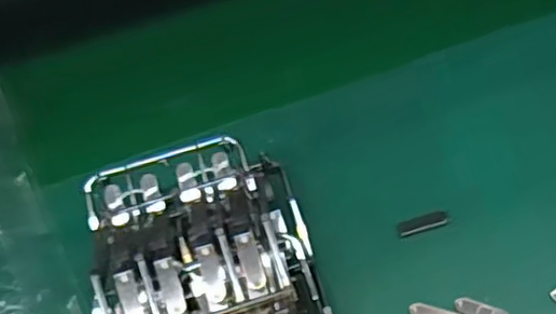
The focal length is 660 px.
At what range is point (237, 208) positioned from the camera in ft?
1.12

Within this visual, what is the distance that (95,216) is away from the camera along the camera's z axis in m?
0.38

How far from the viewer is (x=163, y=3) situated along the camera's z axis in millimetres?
1584

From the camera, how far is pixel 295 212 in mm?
369

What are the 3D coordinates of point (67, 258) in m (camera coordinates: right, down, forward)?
(-0.117, 0.060, 0.409)

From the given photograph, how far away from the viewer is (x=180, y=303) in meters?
0.33

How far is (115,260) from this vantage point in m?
0.34

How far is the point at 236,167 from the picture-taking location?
1.226 feet

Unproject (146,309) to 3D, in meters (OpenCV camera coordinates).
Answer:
(-0.061, 0.074, 0.332)

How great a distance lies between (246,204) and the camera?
344 millimetres

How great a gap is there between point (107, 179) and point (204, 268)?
0.289ft

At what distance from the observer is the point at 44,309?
1.206ft

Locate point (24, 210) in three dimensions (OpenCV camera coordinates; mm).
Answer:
(-145, 34, 429)
